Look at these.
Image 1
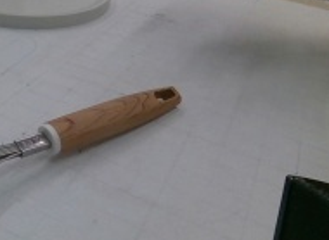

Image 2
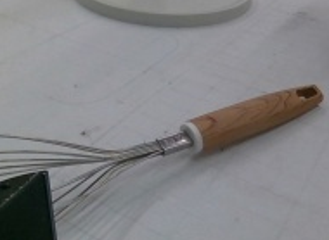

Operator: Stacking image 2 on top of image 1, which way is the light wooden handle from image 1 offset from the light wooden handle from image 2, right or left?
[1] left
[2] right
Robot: [1]
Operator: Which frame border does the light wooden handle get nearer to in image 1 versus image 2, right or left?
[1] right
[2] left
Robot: [2]
